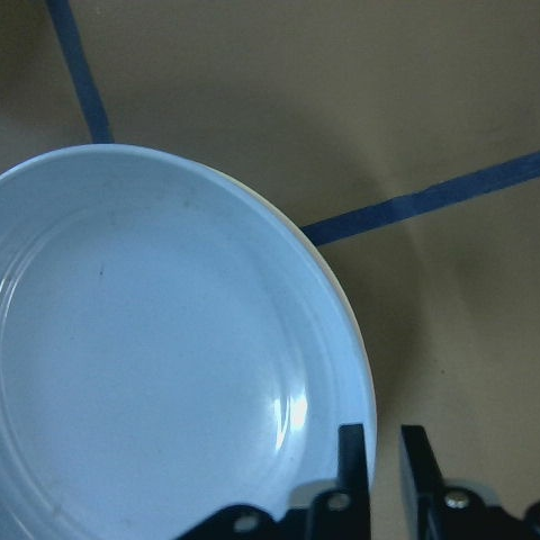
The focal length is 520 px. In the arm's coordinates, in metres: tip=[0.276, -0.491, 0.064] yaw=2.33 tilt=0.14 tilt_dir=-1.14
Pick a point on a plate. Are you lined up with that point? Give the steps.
Plate: at (173, 362)
Spot straight below the gripper: (391, 395)
Offset right in the image ≈ -0.090 m
Offset up in the image ≈ 0.018 m
Image right, in the arm's axes = (cos(yaw), sin(yaw)) = (cos(2.33), sin(2.33)) = (-0.688, 0.725)
Image up, in the arm's axes = (-sin(yaw), cos(yaw)) = (-0.725, -0.688)
Move = offset right · image right + offset up · image up = -0.090 · (-0.688, 0.725) + 0.018 · (-0.725, -0.688) = (0.049, -0.078) m
Target = tip + move = (0.276, -0.491) + (0.049, -0.078) = (0.325, -0.569) m
Distance to move = √(0.049² + (-0.078)²) = 0.092 m
Lined up (within 0.02 m)? 0.092 ≥ 0.02, so no
